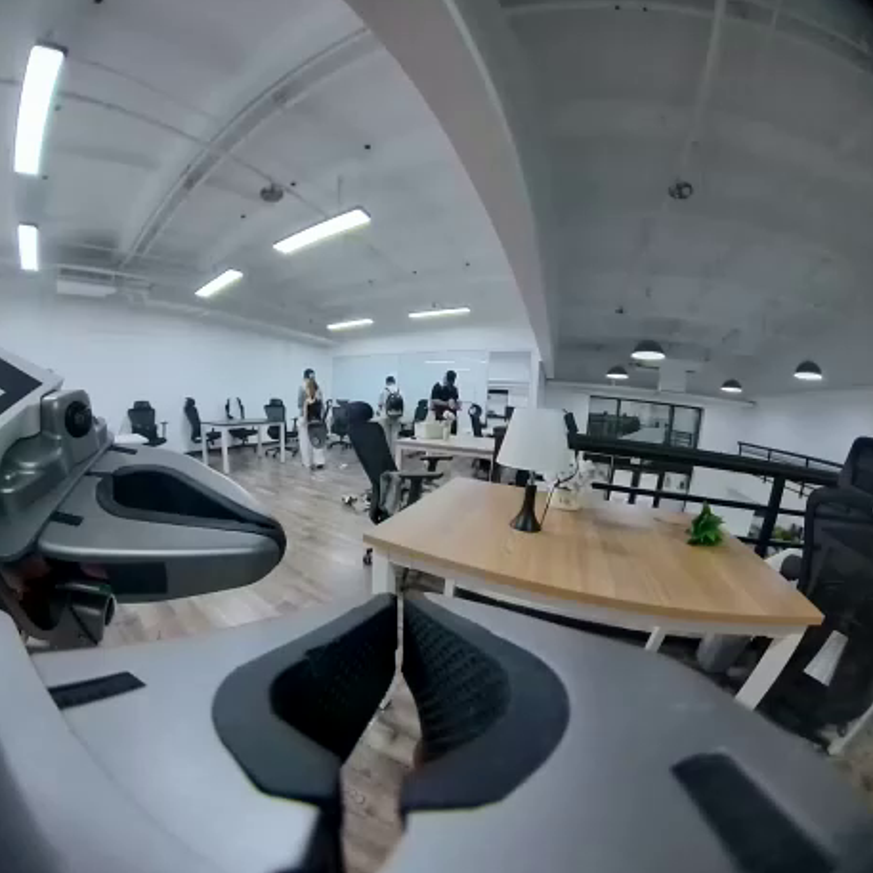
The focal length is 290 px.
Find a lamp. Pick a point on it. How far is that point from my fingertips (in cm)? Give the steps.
Where the fingertips would meet: at (378, 587), depth ≈ 10.7 cm
Lamp: at (535, 442), depth ≈ 76.0 cm
Forward = object depth - fingertip depth = 76.0 - 10.7 = 65.3 cm
Right of the fingertips ≈ 39.4 cm
Down from the fingertips ≈ -7.8 cm
Straight-line distance = sqrt(forward^2 + right^2 + down^2) = sqrt(65.3^2 + 39.4^2 + (-7.8)^2) = 76.7 cm
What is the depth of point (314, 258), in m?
4.522
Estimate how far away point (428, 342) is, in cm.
605.0
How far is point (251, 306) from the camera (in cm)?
565.4
